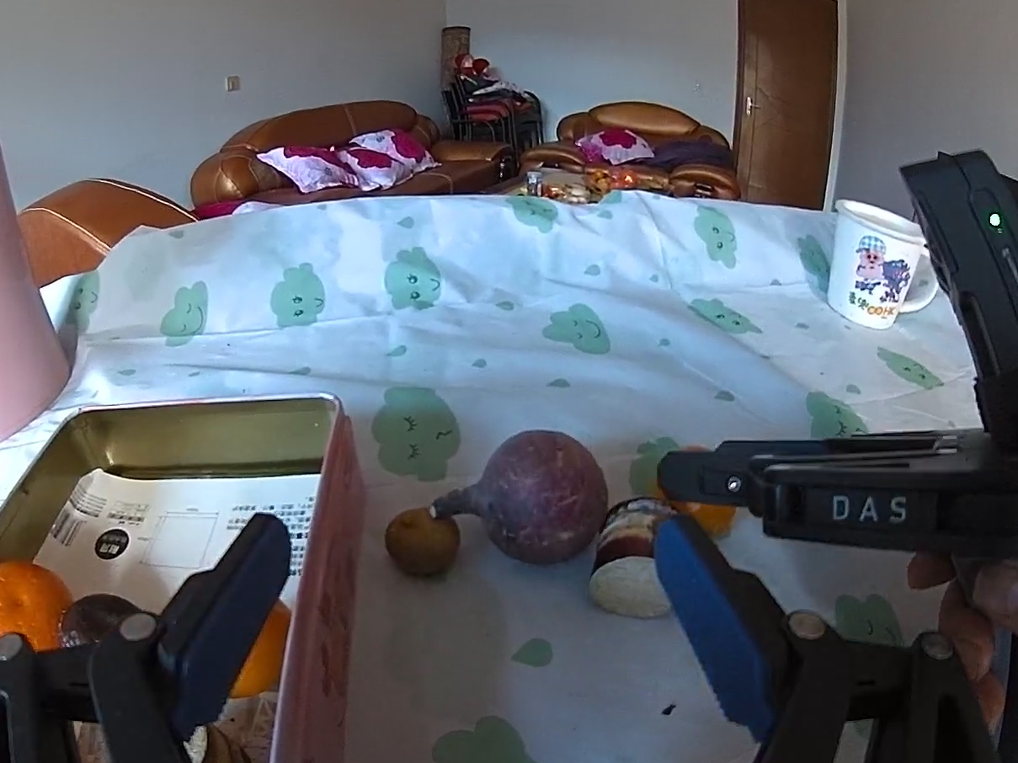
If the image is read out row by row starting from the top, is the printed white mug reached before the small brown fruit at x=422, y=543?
yes
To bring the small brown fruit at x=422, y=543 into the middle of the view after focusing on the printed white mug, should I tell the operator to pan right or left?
left
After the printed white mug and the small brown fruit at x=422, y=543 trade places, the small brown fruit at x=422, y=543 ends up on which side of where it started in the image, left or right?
right
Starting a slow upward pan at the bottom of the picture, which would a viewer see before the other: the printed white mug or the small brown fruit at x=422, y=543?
the small brown fruit
